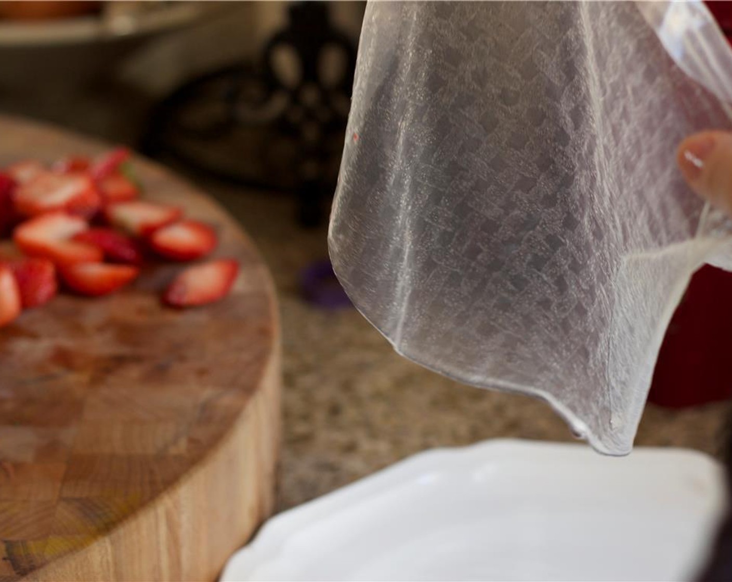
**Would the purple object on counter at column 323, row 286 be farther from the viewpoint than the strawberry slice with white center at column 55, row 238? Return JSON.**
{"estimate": true}

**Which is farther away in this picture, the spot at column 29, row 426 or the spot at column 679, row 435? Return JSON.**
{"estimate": "spot at column 679, row 435"}

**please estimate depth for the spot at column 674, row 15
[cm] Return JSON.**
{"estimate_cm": 44}

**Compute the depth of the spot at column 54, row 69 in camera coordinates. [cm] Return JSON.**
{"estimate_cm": 90}

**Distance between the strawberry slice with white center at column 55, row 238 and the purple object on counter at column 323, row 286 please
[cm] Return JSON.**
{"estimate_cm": 22}

